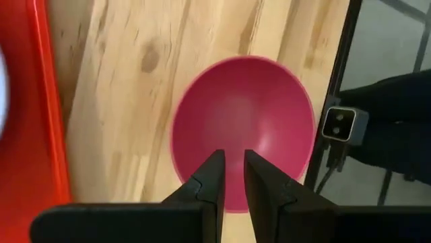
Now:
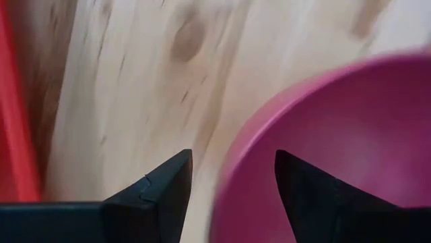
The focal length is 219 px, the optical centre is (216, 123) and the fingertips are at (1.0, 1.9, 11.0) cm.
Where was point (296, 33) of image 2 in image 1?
[209, 54]
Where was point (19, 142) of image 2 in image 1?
[56, 120]
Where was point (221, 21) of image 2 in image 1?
[167, 50]
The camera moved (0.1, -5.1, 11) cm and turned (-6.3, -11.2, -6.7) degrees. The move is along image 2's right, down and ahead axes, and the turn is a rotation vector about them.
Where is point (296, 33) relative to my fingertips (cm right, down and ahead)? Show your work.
Same point in image 1: (209, 54)
Lens distortion: small
Without the rotation = (209, 54) rotated by (6.3, 11.2, 6.7) degrees = (263, 27)
Disparity in x = 263 - 296 = -33 px
Pixels from centre = 263 - 216 = 47 px
Depth = (focal length * move right - pixels from centre * move ahead) / disparity = (219 * 0.1 - 47 * 11) / (-33) = (21.9 - 517) / (-33) = -495.1 / (-33) = 15.0 cm
Right of the camera = (x - centre x) * depth / focal length = (296 - 216) * 15.0 / 219 = 5.5 cm
Down from the camera = (y - centre y) * depth / focal length = (33 - 123) * 15.0 / 219 = -6.2 cm
From the fingertips = (right, down, depth) - fingertips = (5.5, -6.2, 15.0) - (1.0, 1.9, 11.0) = (4.5, -8.1, 4.0) cm
Between the fingers? no
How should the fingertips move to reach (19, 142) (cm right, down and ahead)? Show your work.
Same point in image 1: (56, 120)
Lens distortion: small
Without the rotation = (56, 120) rotated by (6.3, 11.2, 6.7) degrees = (115, 83)
Disparity in x = 115 - 19 = 96 px
Pixels from centre = 115 - 216 = -101 px
Depth = (focal length * move right - pixels from centre * move ahead) / disparity = (219 * 0.1 - (-101) * 11) / 96 = (21.9 - (-1111)) / 96 = 1132.9 / 96 = 11.8 cm
Right of the camera: about -10.8 cm
Down from the camera: about 1.0 cm
From the fingertips = (right, down, depth) - fingertips = (-10.8, 1.0, 11.8) - (1.0, 1.9, 11.0) = (-11.8, -0.9, 0.8) cm
Between the fingers? no
